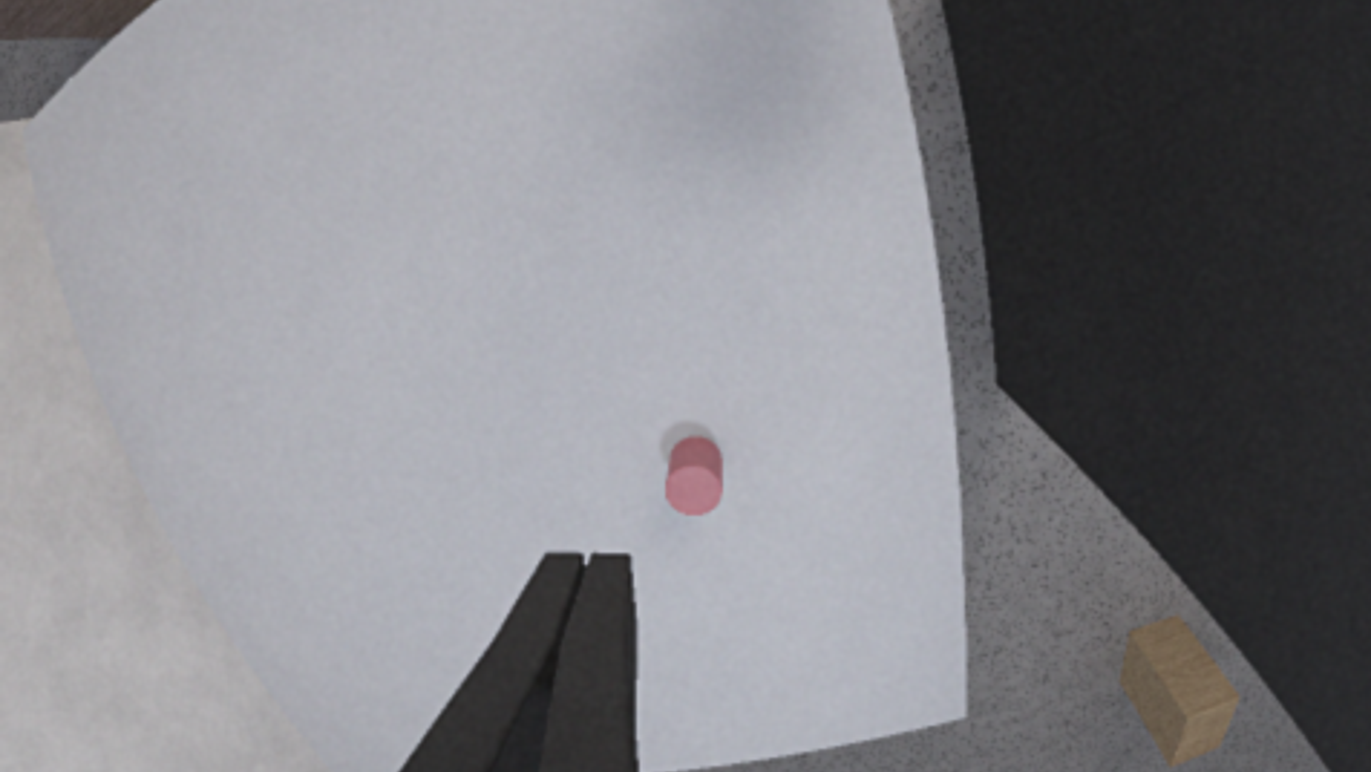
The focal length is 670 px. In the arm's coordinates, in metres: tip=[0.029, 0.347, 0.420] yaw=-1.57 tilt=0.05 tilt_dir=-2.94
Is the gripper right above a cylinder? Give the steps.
Cylinder: pixel (695, 476)
Going straight down, the gripper lands at: (689, 256)
Error right in the image: about 0.004 m
Error up in the image: about -0.132 m
Image right, in the arm's axes = (cos(yaw), sin(yaw)) = (cos(-1.57), sin(-1.57)) = (0.001, -1.000)
Image up, in the arm's axes = (-sin(yaw), cos(yaw)) = (1.000, 0.001)
Move = error right * image right + error up * image up = 0.004 * (0.001, -1.000) + (-0.132) * (1.000, 0.001) = (-0.132, -0.004) m
Target = tip + move = (0.029, 0.347) + (-0.132, -0.004) = (-0.103, 0.343) m
Distance to move = sqrt((-0.132)^2 + (-0.004)^2) = 0.132 m
Lined up (within 0.02 m)? 0.132 >= 0.02, so no
